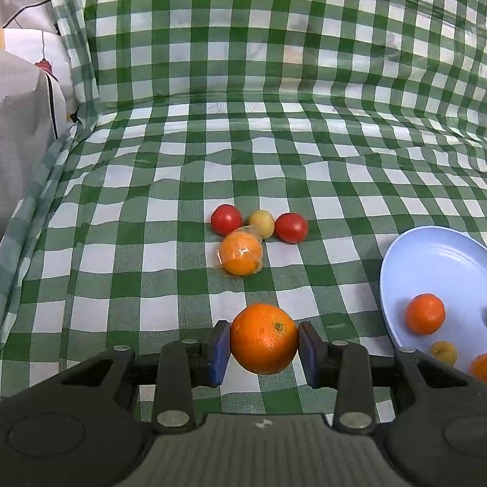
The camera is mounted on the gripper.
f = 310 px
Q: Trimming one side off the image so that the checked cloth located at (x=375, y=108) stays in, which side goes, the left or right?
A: Left.
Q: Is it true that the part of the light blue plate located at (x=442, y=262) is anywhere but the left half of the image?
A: Yes.
